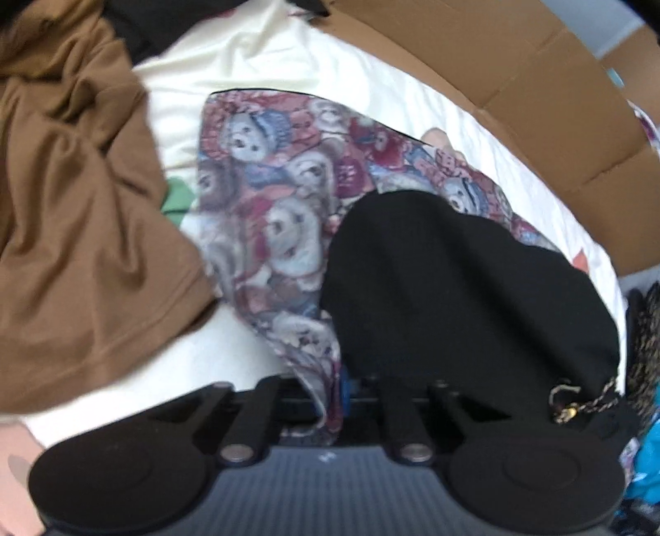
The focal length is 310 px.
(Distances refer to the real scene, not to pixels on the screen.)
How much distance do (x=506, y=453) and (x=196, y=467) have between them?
67mm

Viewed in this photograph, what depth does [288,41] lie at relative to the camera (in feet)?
0.821

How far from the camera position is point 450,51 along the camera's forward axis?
392 millimetres

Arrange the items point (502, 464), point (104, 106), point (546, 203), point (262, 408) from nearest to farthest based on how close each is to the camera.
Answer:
point (502, 464) → point (262, 408) → point (104, 106) → point (546, 203)

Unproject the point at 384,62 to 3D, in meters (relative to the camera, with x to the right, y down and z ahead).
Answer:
(0.070, -0.293, 0.322)

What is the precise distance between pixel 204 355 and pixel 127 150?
119mm

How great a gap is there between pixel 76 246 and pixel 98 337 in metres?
0.045

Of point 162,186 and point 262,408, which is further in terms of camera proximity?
point 162,186

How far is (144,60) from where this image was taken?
0.140 metres

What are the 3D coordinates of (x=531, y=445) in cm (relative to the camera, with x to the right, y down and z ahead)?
(4.7, 3.7, 5.3)

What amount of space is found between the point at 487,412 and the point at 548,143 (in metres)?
0.539

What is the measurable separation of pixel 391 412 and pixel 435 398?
0.053 ft

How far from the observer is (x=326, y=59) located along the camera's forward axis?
0.881 feet

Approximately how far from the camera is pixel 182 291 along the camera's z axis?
0.131 metres

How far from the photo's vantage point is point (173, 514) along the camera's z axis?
3.7 centimetres

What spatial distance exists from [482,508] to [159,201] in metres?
0.171

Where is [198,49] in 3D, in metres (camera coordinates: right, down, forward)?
(-0.097, -0.174, 0.161)

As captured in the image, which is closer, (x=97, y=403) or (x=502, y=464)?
(x=502, y=464)

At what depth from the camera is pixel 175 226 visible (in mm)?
135

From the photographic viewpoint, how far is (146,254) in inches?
4.98

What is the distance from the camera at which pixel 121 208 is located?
4.84 inches

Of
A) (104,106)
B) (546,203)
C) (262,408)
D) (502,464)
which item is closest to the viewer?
(502,464)

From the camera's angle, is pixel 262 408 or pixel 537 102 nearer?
pixel 262 408
